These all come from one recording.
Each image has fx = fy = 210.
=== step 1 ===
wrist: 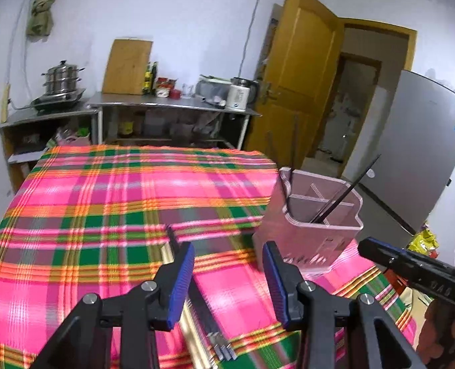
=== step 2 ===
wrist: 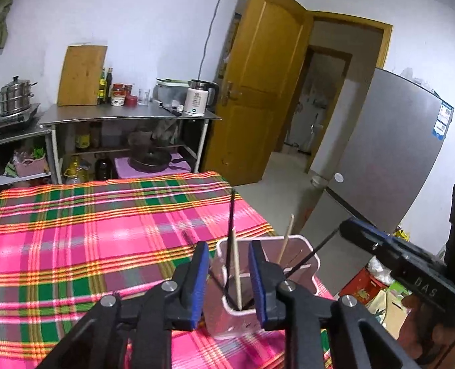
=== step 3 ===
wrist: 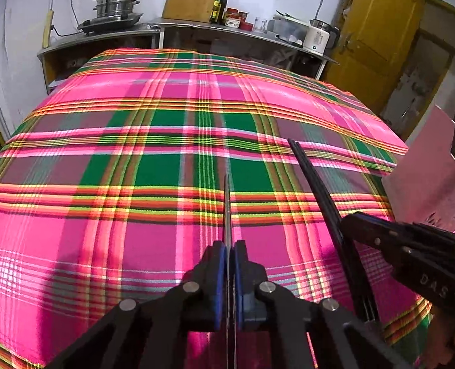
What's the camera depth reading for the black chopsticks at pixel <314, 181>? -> 0.18 metres
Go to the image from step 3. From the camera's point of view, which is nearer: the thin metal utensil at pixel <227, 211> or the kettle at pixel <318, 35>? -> the thin metal utensil
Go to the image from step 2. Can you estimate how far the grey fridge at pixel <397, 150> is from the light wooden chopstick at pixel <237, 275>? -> 1.00 metres
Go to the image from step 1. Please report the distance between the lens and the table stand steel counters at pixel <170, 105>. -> 1.13 metres
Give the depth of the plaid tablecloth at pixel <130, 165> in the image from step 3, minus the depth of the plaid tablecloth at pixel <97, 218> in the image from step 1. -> -0.15 metres
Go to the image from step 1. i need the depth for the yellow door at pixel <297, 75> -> 1.51 metres
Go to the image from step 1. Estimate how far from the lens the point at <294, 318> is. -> 0.06 metres
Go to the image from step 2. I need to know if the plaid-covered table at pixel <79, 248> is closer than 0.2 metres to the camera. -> no
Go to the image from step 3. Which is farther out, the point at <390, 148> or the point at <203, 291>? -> the point at <390, 148>
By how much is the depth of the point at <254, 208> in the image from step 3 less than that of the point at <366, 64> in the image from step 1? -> 2.05 metres
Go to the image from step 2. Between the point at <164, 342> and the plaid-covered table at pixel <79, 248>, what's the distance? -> 0.38 metres
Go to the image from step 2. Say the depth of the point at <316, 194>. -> 2.47 metres
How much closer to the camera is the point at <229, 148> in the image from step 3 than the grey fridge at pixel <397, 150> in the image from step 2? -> 0.54 metres
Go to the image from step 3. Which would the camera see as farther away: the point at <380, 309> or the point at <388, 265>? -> the point at <388, 265>
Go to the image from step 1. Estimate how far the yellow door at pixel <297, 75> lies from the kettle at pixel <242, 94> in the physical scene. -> 0.62 metres
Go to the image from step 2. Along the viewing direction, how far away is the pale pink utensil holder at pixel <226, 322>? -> 0.22 metres
